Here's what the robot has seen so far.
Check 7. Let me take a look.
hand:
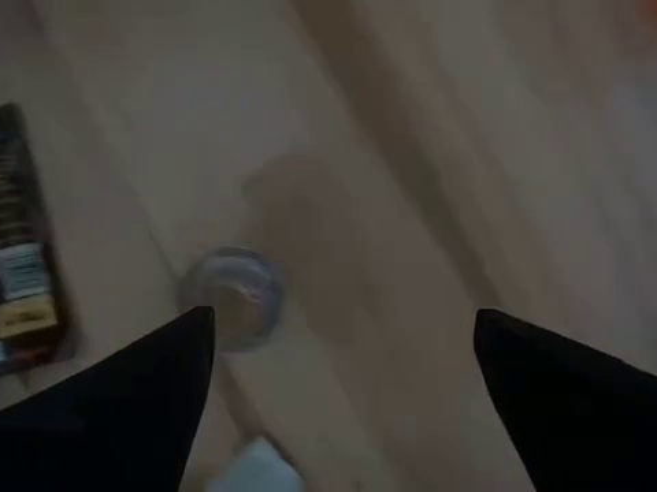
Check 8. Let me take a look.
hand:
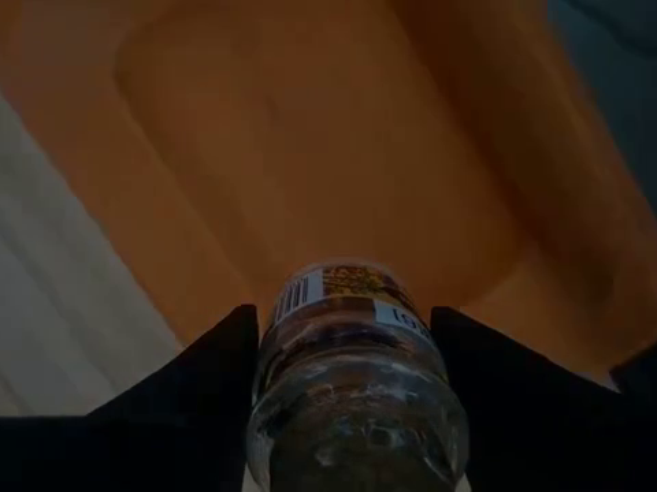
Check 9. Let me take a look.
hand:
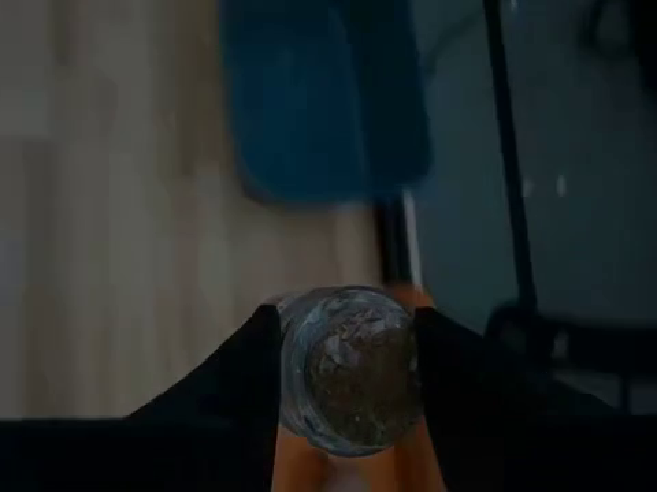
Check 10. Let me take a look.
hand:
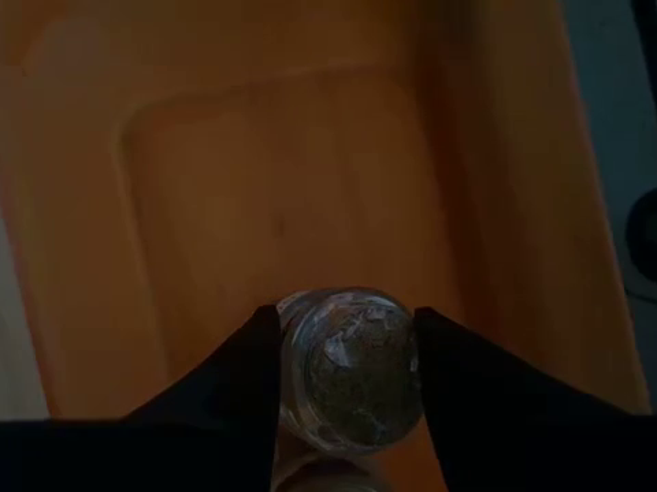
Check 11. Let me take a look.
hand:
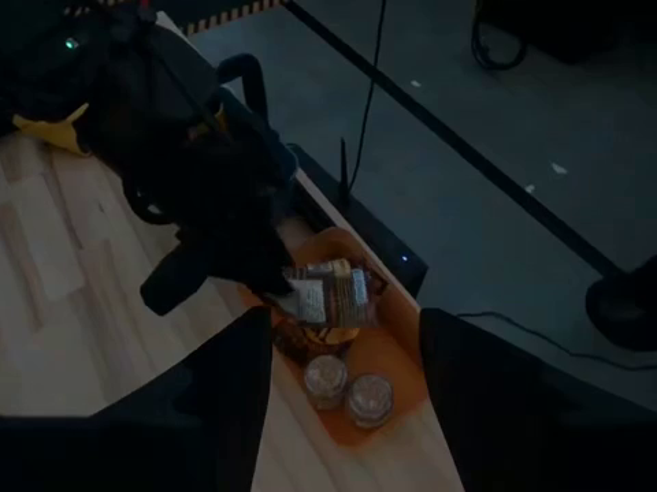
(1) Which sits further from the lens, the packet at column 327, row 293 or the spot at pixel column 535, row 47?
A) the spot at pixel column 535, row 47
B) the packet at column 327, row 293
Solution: A
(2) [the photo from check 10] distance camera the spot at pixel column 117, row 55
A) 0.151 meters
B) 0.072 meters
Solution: A
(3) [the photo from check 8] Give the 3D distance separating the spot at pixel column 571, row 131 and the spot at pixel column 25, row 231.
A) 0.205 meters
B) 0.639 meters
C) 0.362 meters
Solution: A
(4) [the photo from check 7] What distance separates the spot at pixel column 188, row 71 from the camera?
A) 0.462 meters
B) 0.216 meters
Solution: B
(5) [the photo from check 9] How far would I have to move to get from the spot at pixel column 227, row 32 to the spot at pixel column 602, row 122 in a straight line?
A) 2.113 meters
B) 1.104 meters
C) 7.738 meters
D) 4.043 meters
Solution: A
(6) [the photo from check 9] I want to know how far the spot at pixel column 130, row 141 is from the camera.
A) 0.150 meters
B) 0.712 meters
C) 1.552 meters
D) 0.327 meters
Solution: D
